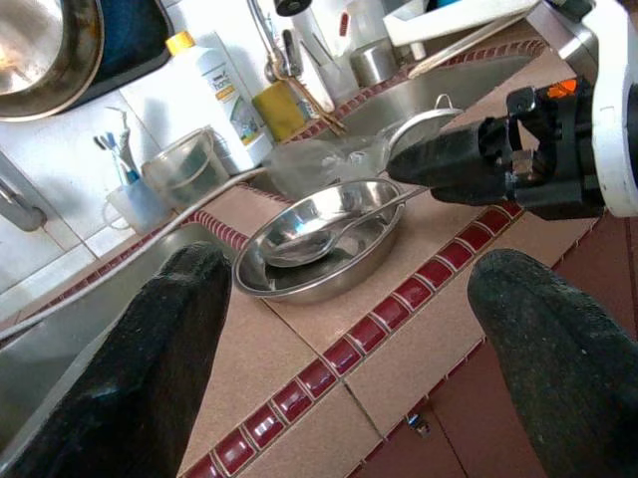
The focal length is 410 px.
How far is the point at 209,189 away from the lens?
0.62 metres

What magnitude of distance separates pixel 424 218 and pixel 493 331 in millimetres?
216

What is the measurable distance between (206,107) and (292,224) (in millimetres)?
360

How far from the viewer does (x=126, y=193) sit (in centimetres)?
61.5

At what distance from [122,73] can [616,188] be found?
66.1cm

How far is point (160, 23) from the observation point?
61.5cm

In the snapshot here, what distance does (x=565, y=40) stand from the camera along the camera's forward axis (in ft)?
0.59

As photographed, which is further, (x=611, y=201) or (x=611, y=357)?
(x=611, y=201)

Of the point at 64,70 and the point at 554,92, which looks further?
the point at 64,70

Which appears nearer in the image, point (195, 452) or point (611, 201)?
point (611, 201)

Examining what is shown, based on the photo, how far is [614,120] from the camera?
15.2 cm

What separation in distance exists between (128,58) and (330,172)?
35.7 cm

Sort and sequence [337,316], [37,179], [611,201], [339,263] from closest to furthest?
[611,201]
[337,316]
[339,263]
[37,179]

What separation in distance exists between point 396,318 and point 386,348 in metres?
0.02

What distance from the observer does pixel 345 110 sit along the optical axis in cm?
75.1

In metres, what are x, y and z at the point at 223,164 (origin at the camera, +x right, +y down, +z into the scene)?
(-0.162, -0.122, 0.675)

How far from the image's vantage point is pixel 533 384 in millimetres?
75

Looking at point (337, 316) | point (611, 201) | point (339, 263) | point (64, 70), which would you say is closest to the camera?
point (611, 201)

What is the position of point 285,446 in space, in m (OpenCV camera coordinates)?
(-0.019, 0.116, 0.222)

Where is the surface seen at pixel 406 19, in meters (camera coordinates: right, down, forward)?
(0.153, -0.390, 0.715)

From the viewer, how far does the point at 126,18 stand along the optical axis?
1.910 ft

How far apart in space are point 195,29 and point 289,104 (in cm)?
19.7

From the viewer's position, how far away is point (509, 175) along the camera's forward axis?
0.637 ft
